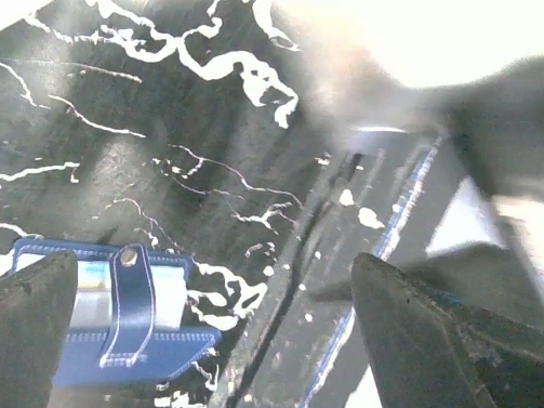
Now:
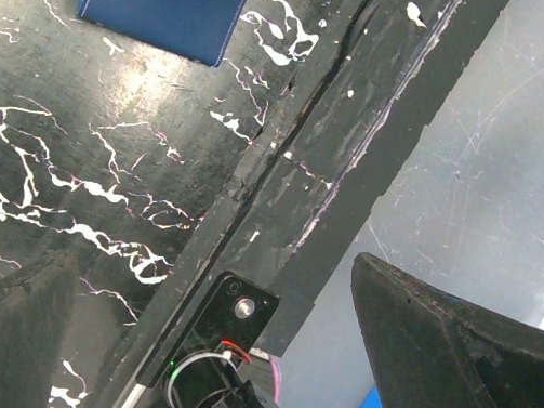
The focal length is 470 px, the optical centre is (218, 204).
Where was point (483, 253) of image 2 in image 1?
hidden
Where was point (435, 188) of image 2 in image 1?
hidden
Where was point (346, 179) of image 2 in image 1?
[314, 395]
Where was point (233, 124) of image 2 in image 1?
[181, 401]
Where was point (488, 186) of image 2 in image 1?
hidden
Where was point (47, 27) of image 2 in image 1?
out of view
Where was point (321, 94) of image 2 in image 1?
[277, 331]
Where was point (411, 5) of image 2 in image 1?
[365, 213]
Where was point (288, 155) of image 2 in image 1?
[248, 397]
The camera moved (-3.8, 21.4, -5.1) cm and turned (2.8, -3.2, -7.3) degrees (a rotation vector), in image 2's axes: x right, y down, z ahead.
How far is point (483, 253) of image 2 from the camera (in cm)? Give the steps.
Match in image 1: hidden, so can't triangulate
Estimated depth: about 54.7 cm
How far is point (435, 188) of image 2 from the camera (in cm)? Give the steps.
Match in image 1: hidden, so can't triangulate
Estimated depth: about 48.1 cm
